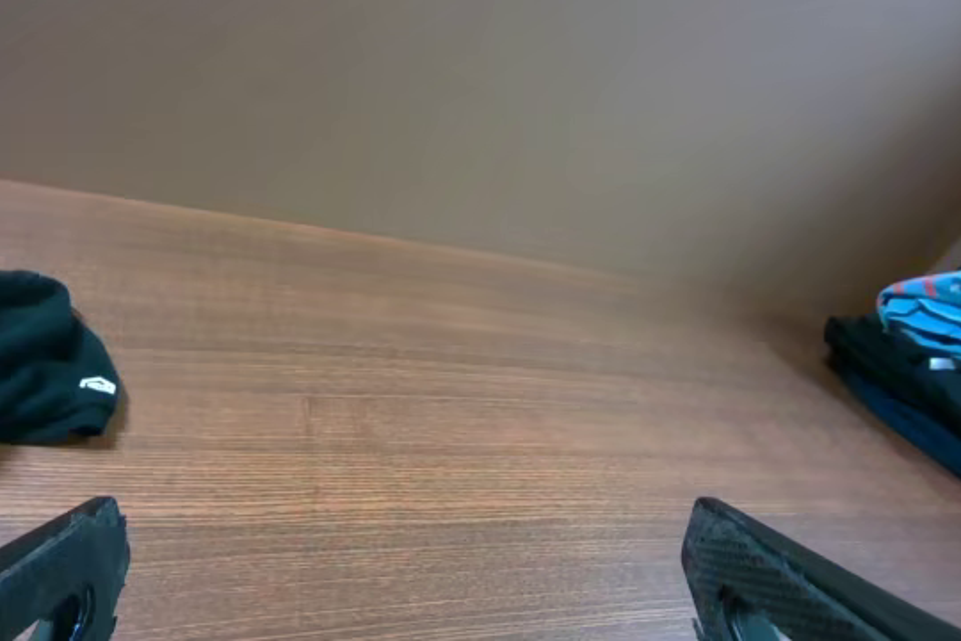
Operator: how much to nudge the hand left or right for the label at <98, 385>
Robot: left by 17.0 centimetres
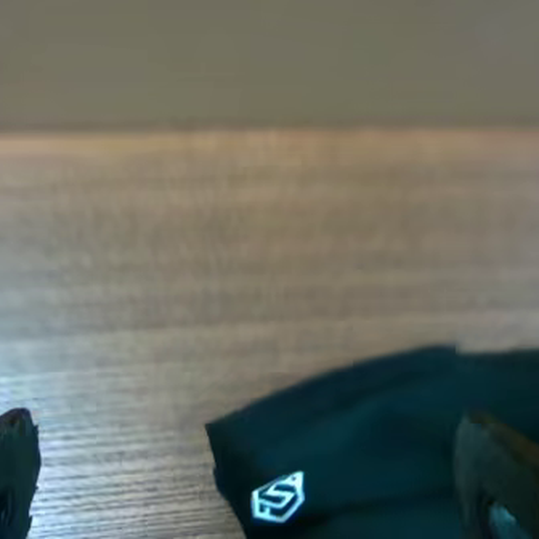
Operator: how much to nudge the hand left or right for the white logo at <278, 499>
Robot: right by 1.0 centimetres
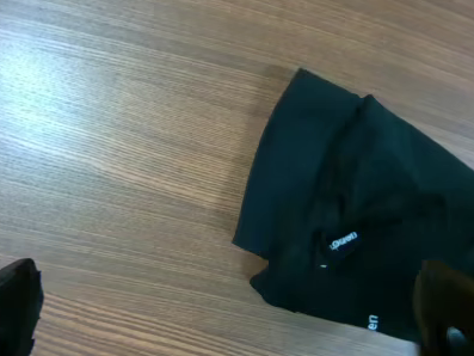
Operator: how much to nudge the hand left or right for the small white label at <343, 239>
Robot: right by 10.8 centimetres
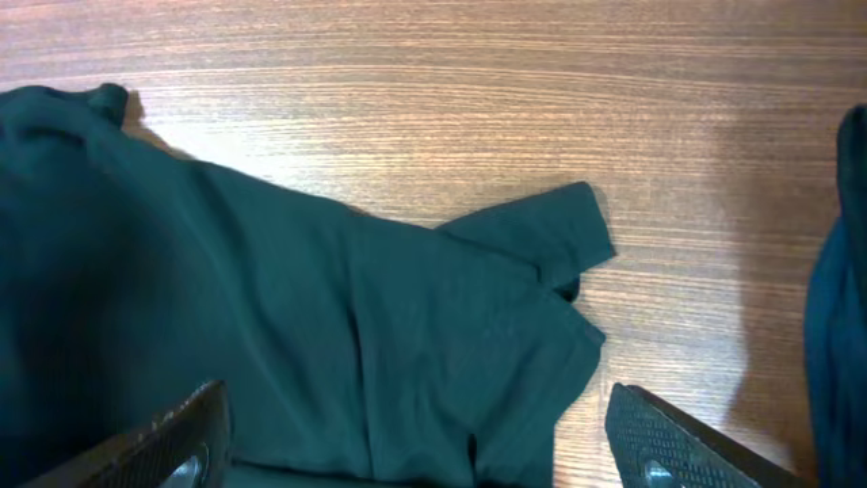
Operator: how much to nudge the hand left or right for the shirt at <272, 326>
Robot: left by 10.1 centimetres
